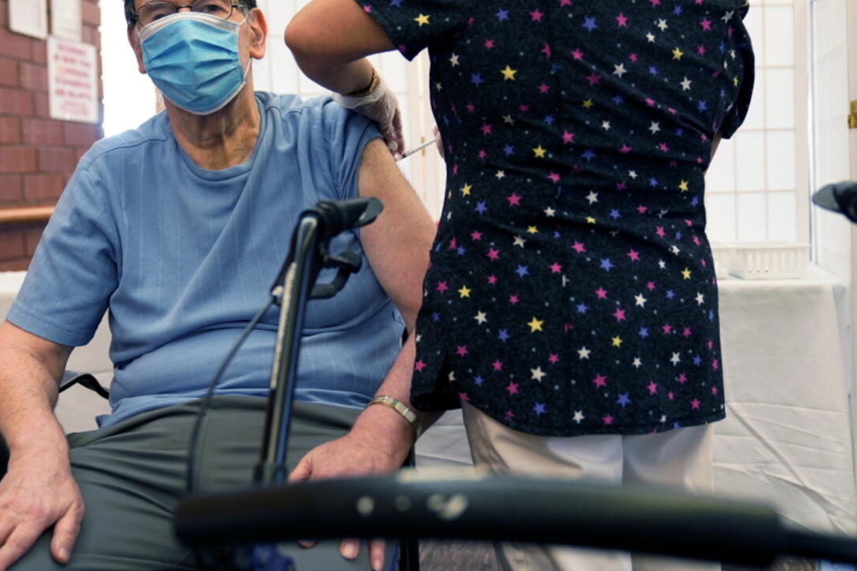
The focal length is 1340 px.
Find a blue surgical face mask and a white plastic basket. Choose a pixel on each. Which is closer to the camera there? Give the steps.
Blue surgical face mask: at (194, 60), depth ≈ 188.6 cm
White plastic basket: at (769, 260), depth ≈ 237.5 cm
Comparison: 188.6 < 237.5
Closer to the camera: blue surgical face mask
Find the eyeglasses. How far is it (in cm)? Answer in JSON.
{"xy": [196, 7], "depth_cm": 193.3}
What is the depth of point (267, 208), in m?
1.90
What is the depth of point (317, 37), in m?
1.55
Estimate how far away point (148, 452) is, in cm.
176.8
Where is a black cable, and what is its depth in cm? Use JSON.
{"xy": [208, 402], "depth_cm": 119.5}
